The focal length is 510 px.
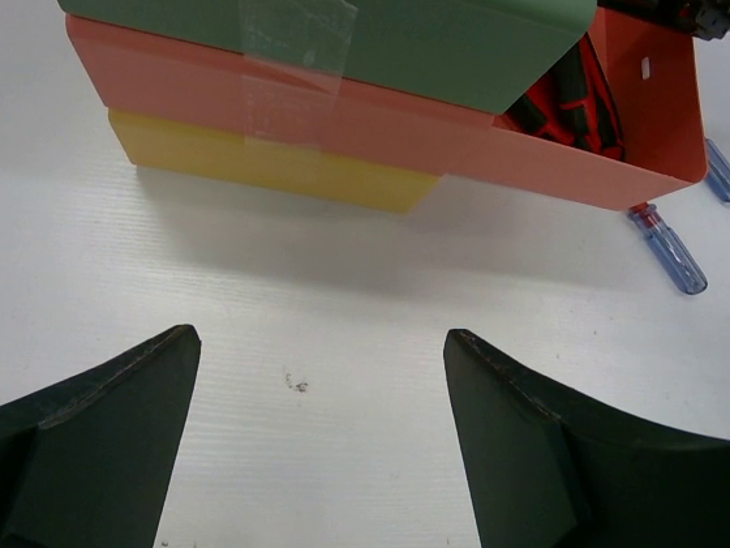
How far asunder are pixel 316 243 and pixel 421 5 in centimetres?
20.3

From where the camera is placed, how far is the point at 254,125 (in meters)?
0.271

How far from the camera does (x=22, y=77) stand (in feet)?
1.111

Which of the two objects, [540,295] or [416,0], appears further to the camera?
[540,295]

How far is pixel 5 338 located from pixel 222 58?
0.739ft

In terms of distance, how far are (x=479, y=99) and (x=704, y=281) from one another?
304 millimetres

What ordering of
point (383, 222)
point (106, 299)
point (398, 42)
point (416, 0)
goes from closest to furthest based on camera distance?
point (416, 0), point (398, 42), point (106, 299), point (383, 222)

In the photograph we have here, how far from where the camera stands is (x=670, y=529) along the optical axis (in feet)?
0.184

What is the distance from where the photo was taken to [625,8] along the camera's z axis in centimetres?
27.6

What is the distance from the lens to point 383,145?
27.9cm

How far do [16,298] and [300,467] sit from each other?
0.210 metres

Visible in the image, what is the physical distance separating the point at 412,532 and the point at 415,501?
20mm

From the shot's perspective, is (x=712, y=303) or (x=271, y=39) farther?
(x=712, y=303)

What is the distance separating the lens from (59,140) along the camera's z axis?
33.6 centimetres

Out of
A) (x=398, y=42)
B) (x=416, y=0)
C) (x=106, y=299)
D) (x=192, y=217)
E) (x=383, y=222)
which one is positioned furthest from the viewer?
(x=383, y=222)

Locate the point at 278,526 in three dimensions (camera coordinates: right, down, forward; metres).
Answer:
(-0.055, 0.159, 0.315)

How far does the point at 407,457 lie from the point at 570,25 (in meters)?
0.270

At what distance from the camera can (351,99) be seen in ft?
0.782

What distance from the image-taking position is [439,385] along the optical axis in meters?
0.361

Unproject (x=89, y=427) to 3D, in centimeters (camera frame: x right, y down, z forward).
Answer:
(-4.7, 2.6, 8.4)

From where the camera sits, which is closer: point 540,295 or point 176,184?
point 176,184

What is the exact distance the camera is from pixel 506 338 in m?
0.382

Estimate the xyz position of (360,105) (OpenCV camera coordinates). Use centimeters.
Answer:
(-0.2, -8.0, 24.3)
